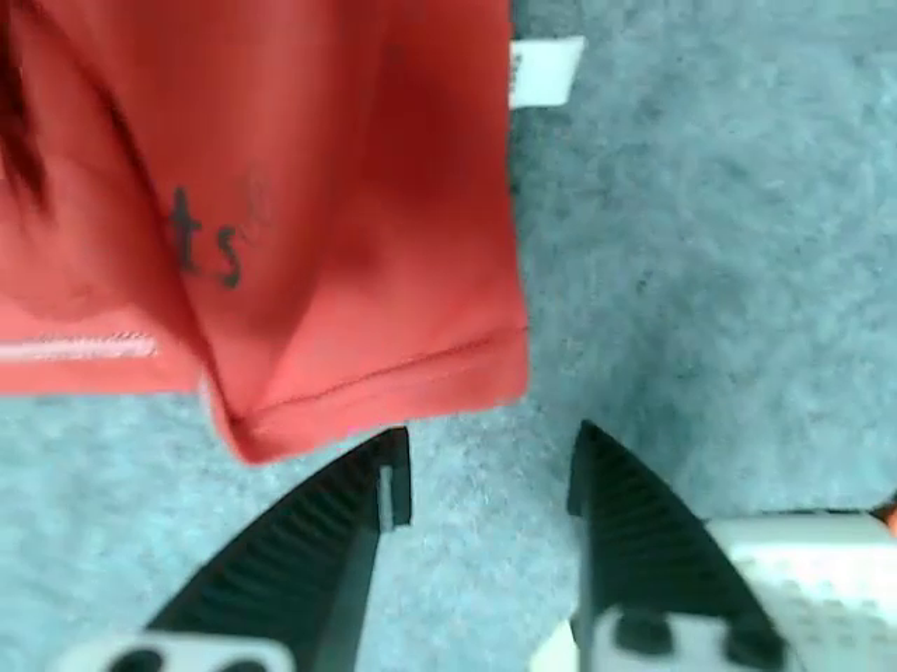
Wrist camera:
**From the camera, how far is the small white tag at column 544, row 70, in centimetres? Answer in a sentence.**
Looking through the camera, the small white tag at column 544, row 70 is about 12 cm away.

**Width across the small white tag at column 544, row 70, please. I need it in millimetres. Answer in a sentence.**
Edge to edge, the small white tag at column 544, row 70 spans 13 mm.

